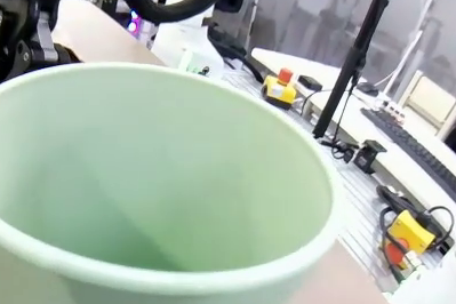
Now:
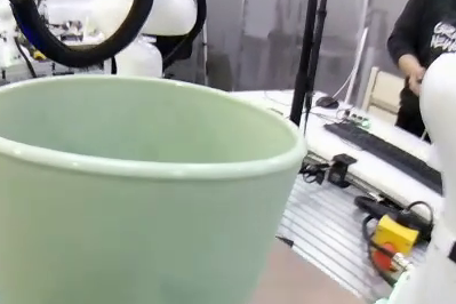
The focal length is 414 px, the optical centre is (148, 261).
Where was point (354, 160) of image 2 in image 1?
[384, 150]
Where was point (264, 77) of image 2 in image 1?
[306, 49]
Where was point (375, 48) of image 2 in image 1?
[424, 54]
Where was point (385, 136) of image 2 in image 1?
[418, 137]
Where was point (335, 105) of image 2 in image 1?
[374, 93]
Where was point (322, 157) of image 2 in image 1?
[354, 138]
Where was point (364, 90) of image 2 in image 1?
[403, 89]
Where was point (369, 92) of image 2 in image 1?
[408, 92]
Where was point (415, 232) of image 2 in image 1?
[431, 236]
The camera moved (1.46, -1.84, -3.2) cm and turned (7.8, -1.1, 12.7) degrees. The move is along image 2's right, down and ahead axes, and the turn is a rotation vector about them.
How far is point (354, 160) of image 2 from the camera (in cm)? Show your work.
Match in image 1: (384, 150)
Lens distortion: too large to triangulate
Depth ≈ 91.0 cm
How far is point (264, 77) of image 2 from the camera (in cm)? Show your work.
Match in image 1: (306, 49)
Lens distortion: too large to triangulate
Depth ≈ 361.0 cm
